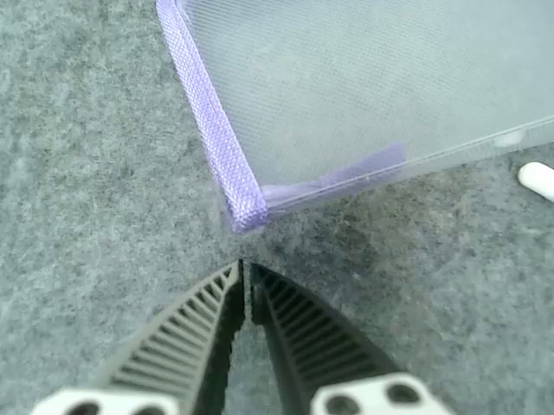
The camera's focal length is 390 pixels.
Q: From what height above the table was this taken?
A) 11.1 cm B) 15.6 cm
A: B
